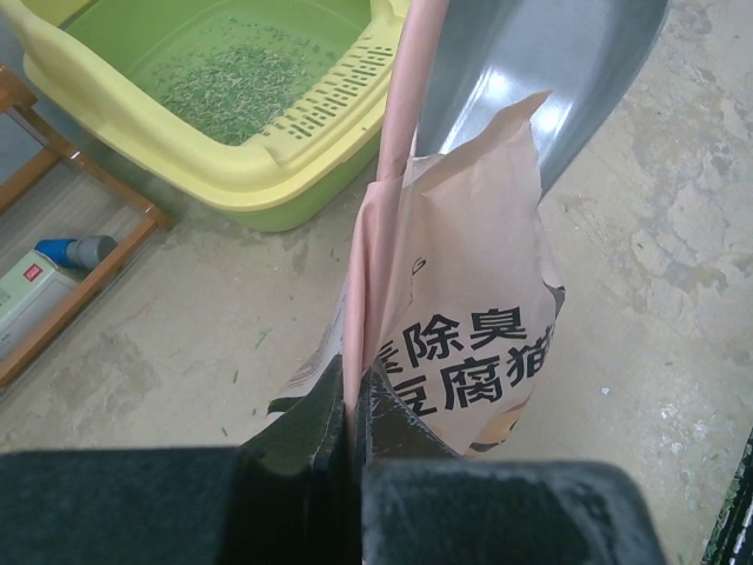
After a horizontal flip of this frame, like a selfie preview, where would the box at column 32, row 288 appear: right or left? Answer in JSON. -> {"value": "right"}
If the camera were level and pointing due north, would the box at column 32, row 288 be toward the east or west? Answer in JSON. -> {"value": "west"}
